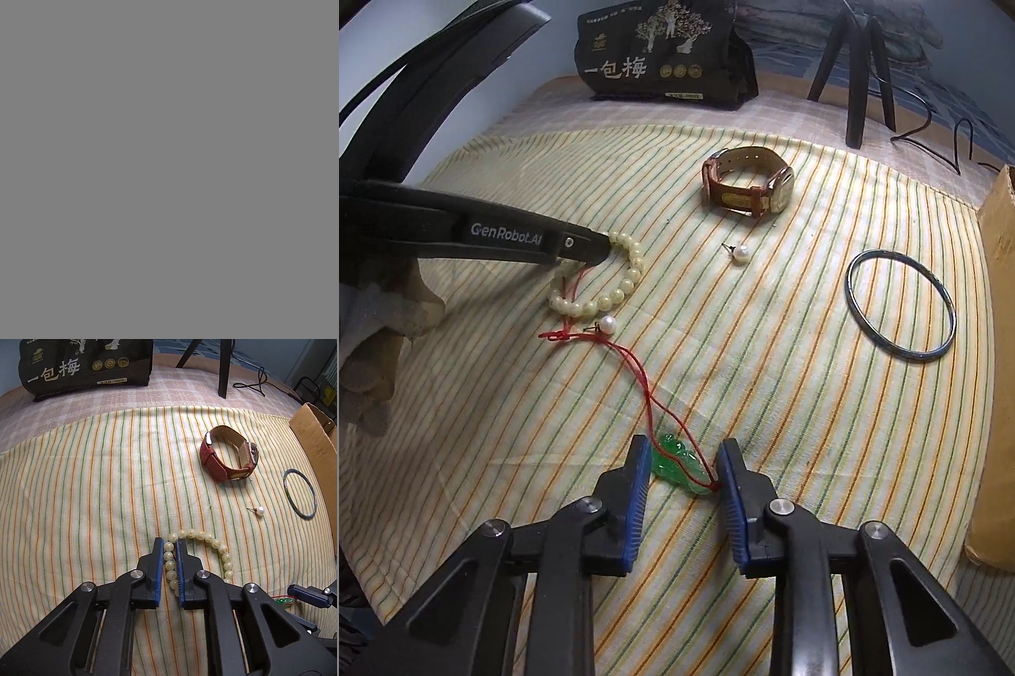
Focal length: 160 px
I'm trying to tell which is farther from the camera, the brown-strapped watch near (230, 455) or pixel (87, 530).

the brown-strapped watch near (230, 455)

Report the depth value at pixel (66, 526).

11.4 centimeters

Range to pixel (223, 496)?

14.0 centimeters

